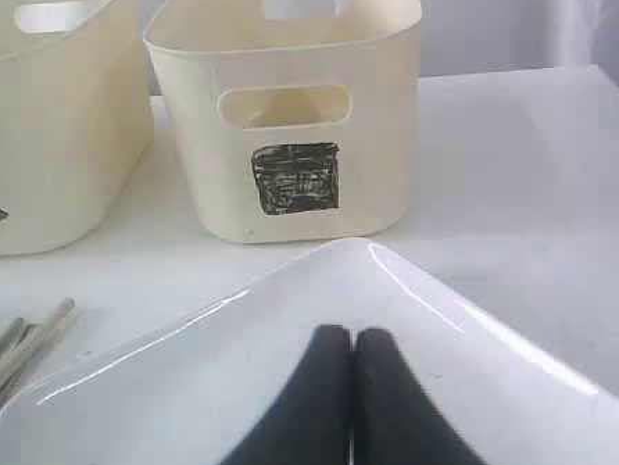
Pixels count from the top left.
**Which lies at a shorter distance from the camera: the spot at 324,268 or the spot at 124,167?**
spot at 324,268

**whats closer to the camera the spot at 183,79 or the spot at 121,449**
spot at 121,449

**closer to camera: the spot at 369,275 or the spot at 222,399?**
spot at 222,399

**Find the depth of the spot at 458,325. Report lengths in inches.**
15.2

